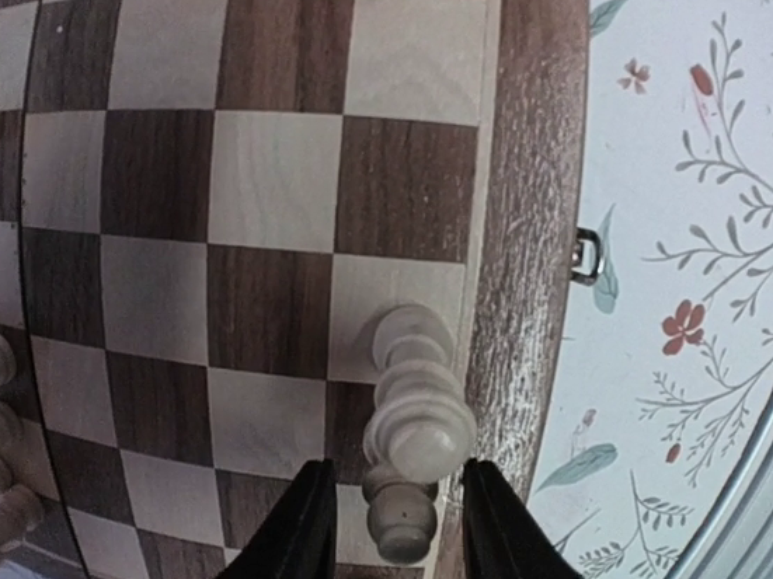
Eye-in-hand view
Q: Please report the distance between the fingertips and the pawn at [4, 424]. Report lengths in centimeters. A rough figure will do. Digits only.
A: 12
